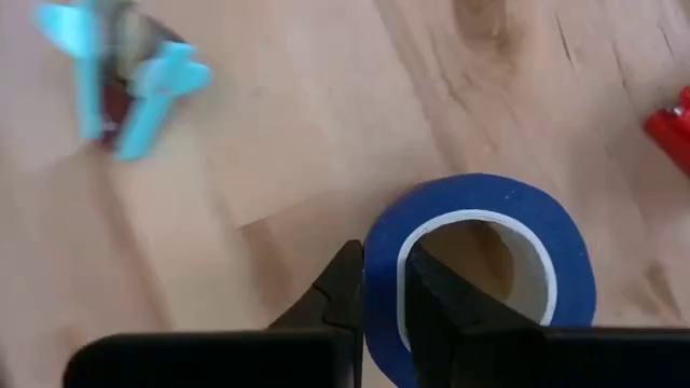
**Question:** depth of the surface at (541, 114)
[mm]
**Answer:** 112 mm or so.

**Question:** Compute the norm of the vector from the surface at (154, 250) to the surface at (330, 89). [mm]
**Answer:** Roughly 96 mm.

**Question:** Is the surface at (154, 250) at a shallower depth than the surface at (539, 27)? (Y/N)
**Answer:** N

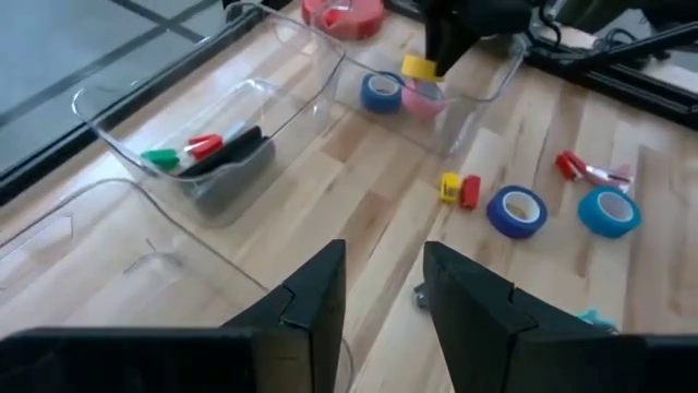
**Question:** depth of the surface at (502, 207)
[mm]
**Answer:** 416 mm or so.

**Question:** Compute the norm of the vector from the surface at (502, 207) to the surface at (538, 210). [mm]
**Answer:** Roughly 45 mm.

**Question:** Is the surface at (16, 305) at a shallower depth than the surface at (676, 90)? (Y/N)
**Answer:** Y

